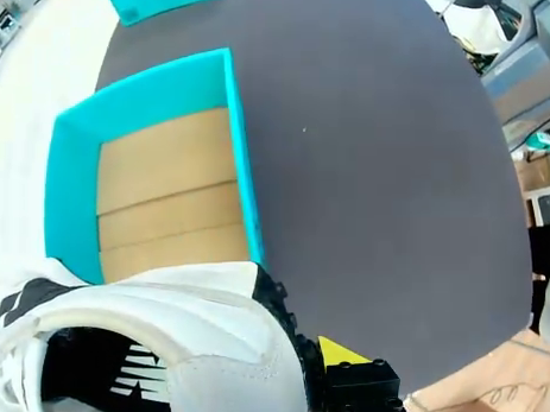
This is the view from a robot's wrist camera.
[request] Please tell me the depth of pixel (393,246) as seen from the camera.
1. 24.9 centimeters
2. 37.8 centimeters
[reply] 2.
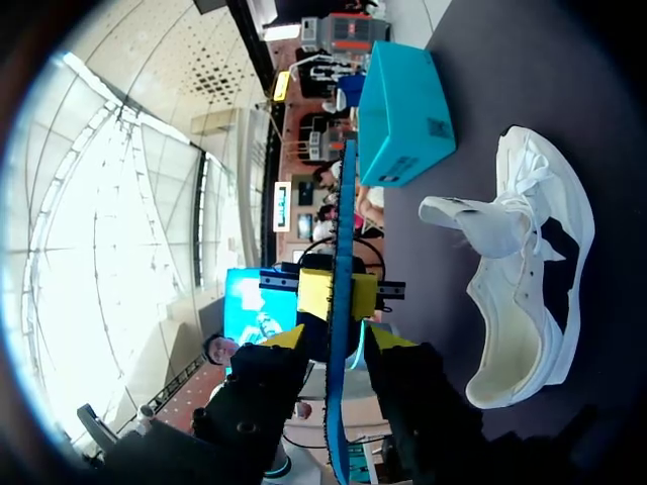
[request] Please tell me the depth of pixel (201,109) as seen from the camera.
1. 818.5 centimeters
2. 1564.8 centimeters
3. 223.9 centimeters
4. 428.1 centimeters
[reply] 4.
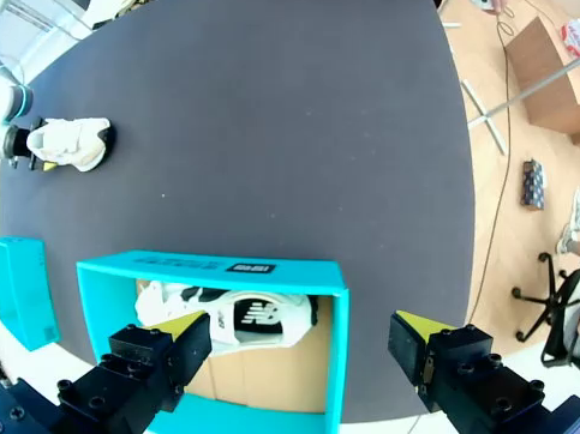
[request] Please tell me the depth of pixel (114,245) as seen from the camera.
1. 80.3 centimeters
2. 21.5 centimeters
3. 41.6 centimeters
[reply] 3.
